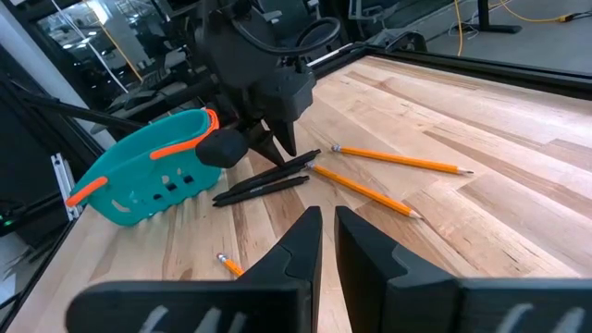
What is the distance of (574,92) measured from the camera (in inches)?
13.25

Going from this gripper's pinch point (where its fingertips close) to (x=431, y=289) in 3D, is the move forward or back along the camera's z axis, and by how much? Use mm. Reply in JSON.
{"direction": "back", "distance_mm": 66}

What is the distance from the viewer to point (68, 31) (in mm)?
3049

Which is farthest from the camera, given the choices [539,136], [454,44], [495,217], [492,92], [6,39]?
[454,44]

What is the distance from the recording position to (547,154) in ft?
0.932

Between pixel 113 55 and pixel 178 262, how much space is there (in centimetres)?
367.5

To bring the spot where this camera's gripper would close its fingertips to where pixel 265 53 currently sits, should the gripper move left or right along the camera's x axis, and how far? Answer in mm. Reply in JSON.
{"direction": "left", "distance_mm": 42}

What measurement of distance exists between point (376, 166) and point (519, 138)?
152 mm

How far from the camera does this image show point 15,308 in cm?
41.5

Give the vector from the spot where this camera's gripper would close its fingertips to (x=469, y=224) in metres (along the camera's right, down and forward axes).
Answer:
(0.135, 0.030, 0.146)

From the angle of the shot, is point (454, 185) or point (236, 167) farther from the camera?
point (236, 167)

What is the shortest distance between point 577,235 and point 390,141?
0.729 ft

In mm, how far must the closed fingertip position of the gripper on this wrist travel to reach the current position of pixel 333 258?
189

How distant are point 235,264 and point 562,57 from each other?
9.905 ft

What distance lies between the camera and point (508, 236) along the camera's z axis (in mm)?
234

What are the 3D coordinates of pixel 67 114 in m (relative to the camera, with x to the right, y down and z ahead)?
(-0.492, -0.114, 0.628)

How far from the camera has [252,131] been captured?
1.170 ft

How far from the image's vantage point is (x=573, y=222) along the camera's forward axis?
0.223m

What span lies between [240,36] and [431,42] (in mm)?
3979

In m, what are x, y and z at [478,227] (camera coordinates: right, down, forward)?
(0.151, 0.050, 0.250)

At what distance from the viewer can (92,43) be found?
123.64 inches

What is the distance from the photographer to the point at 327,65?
763 millimetres

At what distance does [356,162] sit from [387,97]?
0.184 meters

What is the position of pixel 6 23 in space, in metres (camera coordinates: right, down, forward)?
(-2.594, -1.274, 2.626)

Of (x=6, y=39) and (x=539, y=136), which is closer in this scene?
(x=539, y=136)

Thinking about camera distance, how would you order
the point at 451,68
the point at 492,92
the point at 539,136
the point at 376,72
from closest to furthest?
the point at 539,136, the point at 492,92, the point at 451,68, the point at 376,72
